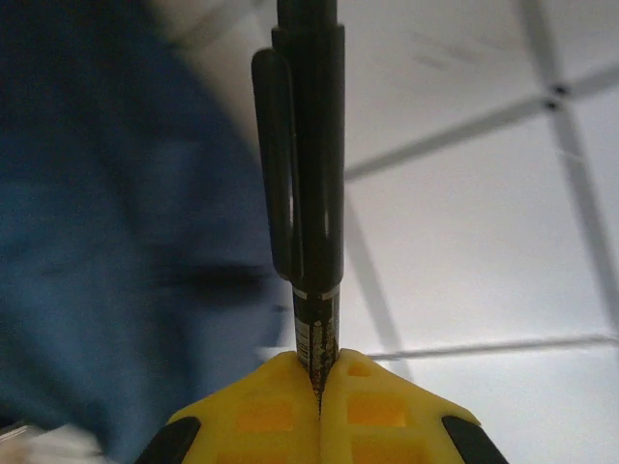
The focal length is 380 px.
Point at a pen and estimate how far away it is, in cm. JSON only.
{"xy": [297, 74], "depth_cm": 5.3}
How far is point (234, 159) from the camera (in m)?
0.188
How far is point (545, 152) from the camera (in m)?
0.148
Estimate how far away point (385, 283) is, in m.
0.197
